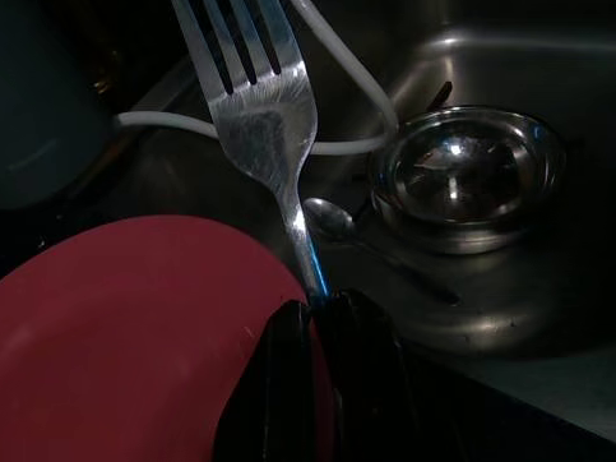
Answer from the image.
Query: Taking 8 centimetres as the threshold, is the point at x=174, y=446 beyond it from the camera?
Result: yes
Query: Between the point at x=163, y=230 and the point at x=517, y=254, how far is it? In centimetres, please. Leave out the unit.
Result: 32.7
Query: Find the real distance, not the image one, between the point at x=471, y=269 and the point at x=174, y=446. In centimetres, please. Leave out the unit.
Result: 33.9
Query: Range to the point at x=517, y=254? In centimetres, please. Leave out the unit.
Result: 45.1
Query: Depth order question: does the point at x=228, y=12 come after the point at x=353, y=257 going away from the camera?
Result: no
